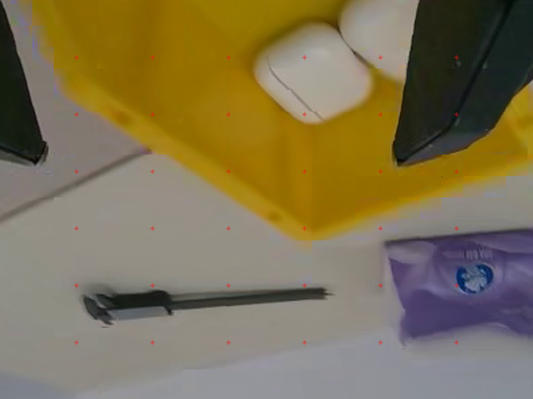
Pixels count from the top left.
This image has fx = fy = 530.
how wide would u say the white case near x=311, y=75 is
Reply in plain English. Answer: The breadth of the white case near x=311, y=75 is about 4.1 cm.
